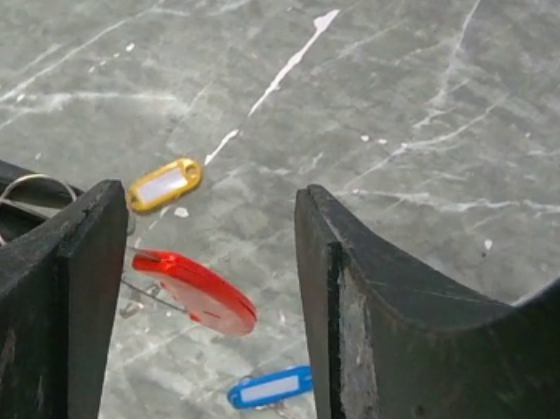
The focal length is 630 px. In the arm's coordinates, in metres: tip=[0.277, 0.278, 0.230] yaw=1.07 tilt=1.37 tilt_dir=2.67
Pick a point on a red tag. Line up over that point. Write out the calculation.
Red tag: pixel (194, 293)
Where the gripper would land: (281, 338)
Error right in the image ≈ -0.015 m
Error up in the image ≈ -0.014 m, ignoring height (the point only appears above the landing spot because of the viewpoint)
Image right, in the arm's axes = (cos(yaw), sin(yaw)) = (cos(1.07), sin(1.07)) = (0.480, 0.877)
Image up, in the arm's axes = (-sin(yaw), cos(yaw)) = (-0.877, 0.480)
Move = error right × image right + error up × image up = -0.015 × (0.480, 0.877) + (-0.014) × (-0.877, 0.480) = (0.005, -0.020) m
Goal = tip + move = (0.277, 0.278) + (0.005, -0.020) = (0.282, 0.258) m
Distance to move = √(0.005² + (-0.020)²) = 0.021 m
Lined up before moving (within 0.02 m)? 0.021 ≥ 0.02, so no
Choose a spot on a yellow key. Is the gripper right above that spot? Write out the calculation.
Yellow key: pixel (162, 186)
Where the gripper would land: (281, 338)
Error right in the image ≈ -0.070 m
Error up in the image ≈ 0.090 m
Image right, in the arm's axes = (cos(yaw), sin(yaw)) = (cos(1.07), sin(1.07)) = (0.480, 0.877)
Image up, in the arm's axes = (-sin(yaw), cos(yaw)) = (-0.877, 0.480)
Move = error right × image right + error up × image up = -0.070 × (0.480, 0.877) + 0.090 × (-0.877, 0.480) = (-0.113, -0.018) m
Goal = tip + move = (0.277, 0.278) + (-0.113, -0.018) = (0.164, 0.260) m
Distance to move = √((-0.113)² + (-0.018)²) = 0.114 m
Lined up (within 0.02 m)? 0.114 ≥ 0.02, so no
